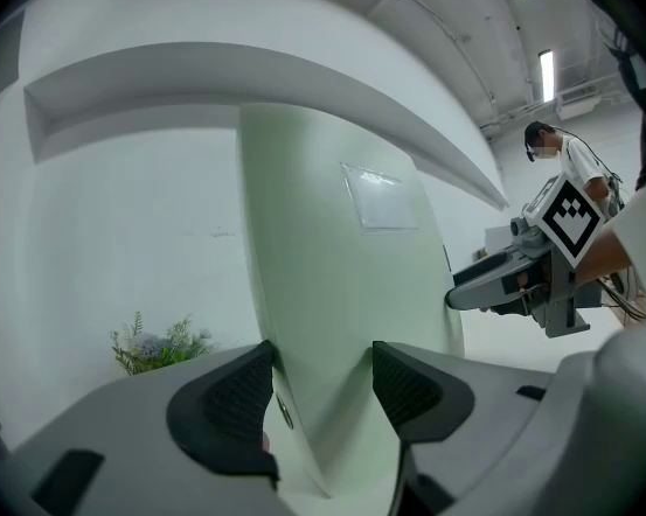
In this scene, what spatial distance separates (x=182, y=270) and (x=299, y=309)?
33.0cm

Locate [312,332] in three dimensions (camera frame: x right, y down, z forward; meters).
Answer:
(-0.006, 0.045, 0.102)

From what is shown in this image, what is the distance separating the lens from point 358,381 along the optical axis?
0.11m

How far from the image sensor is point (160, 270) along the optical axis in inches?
10.83

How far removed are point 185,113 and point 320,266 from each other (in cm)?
55.6

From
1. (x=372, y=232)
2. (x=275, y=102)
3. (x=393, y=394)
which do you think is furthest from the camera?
(x=275, y=102)

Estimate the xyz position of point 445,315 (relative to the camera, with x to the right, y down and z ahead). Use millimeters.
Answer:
(128, 61, 158)

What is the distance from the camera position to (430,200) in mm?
793

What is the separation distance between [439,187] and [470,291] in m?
1.01

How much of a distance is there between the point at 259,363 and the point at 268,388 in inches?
0.93

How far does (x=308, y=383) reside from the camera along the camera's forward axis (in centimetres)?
9.6

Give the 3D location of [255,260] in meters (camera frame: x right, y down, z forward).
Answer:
(-0.040, 0.002, 0.100)

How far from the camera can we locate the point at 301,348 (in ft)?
0.33

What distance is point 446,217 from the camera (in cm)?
87.2

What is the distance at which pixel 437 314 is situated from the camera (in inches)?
5.97

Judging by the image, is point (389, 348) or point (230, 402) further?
point (389, 348)

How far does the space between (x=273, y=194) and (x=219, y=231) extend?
0.991 ft

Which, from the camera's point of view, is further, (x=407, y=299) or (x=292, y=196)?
(x=407, y=299)

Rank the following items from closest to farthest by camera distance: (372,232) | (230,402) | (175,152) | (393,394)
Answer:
1. (230,402)
2. (393,394)
3. (372,232)
4. (175,152)

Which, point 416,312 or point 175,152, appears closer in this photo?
point 416,312

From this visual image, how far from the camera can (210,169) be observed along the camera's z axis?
1.114ft

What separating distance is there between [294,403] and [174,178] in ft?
1.50

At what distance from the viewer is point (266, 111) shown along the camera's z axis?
0.12 metres
